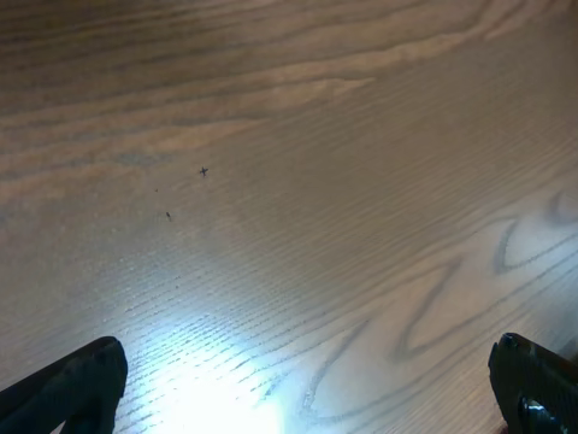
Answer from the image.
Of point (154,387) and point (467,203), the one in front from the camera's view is point (154,387).
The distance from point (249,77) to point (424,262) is 8.5 inches.
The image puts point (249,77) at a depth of 11.3 inches.
